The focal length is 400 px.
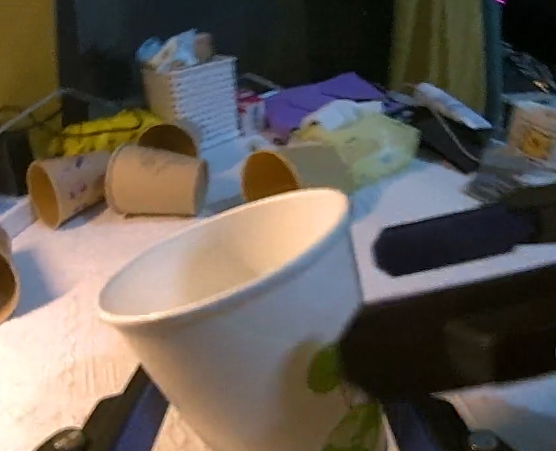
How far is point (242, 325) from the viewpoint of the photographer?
0.234ft

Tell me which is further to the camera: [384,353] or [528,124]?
[528,124]

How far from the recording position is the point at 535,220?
12.1 centimetres

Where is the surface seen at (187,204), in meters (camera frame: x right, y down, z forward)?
(-0.080, -0.019, 0.353)

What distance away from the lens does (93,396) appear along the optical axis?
198 mm

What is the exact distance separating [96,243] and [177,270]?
0.254 m

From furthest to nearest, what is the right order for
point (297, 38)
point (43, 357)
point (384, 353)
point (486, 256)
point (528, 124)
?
point (297, 38) → point (528, 124) → point (43, 357) → point (486, 256) → point (384, 353)

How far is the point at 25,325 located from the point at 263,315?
0.844 feet

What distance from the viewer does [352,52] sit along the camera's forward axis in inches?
40.89

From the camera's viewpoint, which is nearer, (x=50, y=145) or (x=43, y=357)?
(x=43, y=357)

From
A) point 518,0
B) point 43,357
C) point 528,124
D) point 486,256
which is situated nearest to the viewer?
point 486,256

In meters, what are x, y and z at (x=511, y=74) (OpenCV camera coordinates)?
(0.891, -0.600, 1.285)

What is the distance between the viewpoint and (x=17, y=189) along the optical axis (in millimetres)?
369

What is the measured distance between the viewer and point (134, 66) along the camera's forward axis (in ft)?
1.933

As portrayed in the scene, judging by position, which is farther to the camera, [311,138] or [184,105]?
[184,105]

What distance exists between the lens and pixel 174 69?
469mm

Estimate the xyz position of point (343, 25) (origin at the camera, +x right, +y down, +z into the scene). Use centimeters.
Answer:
(18.0, -55.3, 100.0)

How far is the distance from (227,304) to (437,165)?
1.469 feet

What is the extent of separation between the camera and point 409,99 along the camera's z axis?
0.581 metres

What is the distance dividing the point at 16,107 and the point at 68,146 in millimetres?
83

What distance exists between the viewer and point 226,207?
386 mm

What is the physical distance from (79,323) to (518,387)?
29.2 cm

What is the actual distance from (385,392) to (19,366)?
24.6 centimetres
